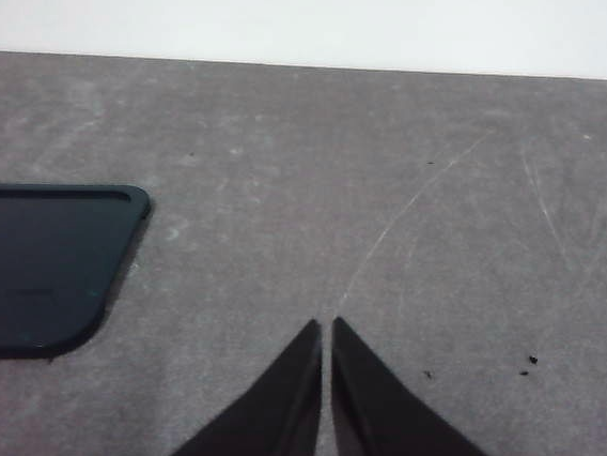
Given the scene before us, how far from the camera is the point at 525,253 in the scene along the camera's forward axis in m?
0.346

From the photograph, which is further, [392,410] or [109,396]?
[109,396]

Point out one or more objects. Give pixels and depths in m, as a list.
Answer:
- plate [37,269]: 0.308 m

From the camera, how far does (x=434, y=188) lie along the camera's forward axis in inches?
16.48

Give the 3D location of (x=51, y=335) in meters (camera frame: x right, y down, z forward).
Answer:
(-0.132, 0.056, 0.261)

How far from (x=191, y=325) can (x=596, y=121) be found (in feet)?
1.778

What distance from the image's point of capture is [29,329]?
266 millimetres

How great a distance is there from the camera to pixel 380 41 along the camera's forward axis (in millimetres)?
665

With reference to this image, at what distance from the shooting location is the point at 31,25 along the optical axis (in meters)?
0.658

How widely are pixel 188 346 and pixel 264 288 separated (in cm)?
6.1

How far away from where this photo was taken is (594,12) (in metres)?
0.640

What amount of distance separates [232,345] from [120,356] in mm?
58

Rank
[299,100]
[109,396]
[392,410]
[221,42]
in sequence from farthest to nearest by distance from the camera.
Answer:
1. [221,42]
2. [299,100]
3. [109,396]
4. [392,410]

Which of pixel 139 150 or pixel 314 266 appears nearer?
pixel 314 266

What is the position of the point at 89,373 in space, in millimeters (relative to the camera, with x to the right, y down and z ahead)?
(-108, 73, 250)

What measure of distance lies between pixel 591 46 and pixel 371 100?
0.348 m

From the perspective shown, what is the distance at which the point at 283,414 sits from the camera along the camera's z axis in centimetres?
7.9

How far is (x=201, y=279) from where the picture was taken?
1.017ft
